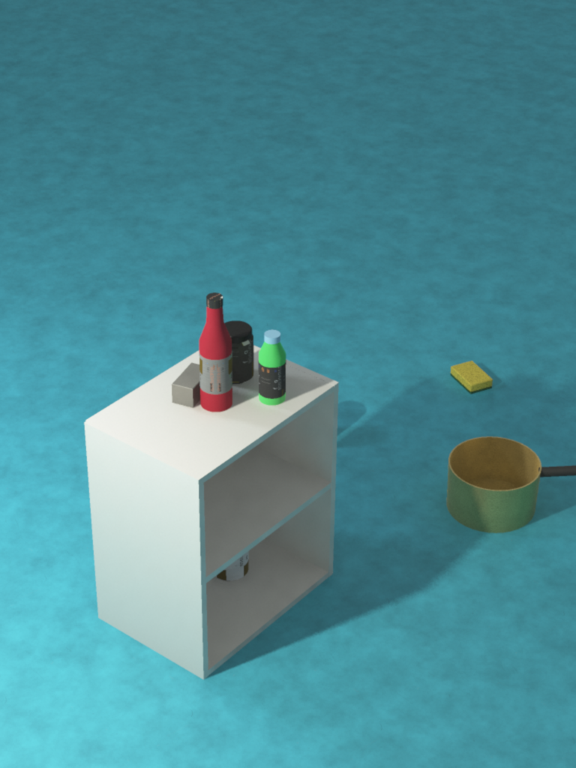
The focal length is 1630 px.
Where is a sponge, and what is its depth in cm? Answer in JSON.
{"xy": [471, 377], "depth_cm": 397.1}
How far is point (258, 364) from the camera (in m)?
3.182
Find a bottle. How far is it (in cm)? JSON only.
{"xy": [272, 370], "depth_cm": 301.8}
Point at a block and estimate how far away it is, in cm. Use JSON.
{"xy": [187, 387], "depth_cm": 303.3}
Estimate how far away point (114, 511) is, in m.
3.072
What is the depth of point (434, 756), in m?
2.962
